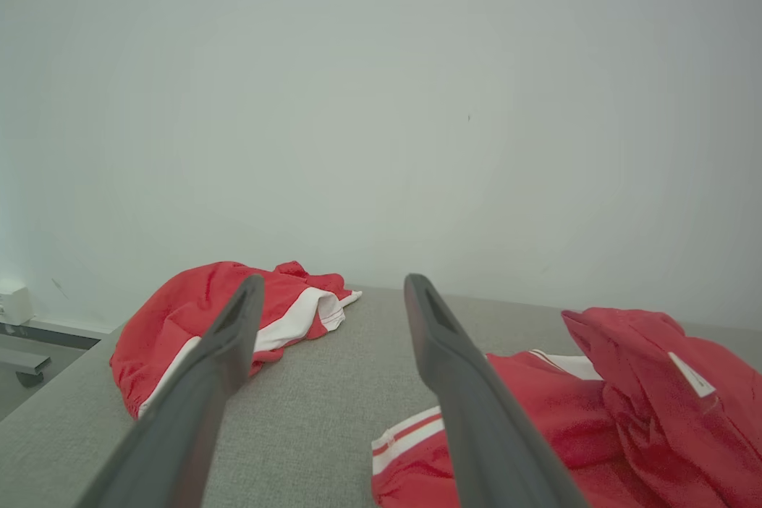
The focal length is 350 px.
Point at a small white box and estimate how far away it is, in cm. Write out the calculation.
Location: (6, 294)
Edge pixels: (1, 280), (17, 324)
Span in the image = √((17 - 1)² + (324 - 280)²) = 47 px
Actual span ≈ 11.3 cm
Depth = focal length × actual span / span in the image = 350 × 11.3 / 47 = 84.1 cm
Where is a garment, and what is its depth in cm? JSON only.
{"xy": [308, 297], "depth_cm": 36.4}
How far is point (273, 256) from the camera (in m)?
0.699
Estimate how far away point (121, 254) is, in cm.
75.2
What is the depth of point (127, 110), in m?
0.645
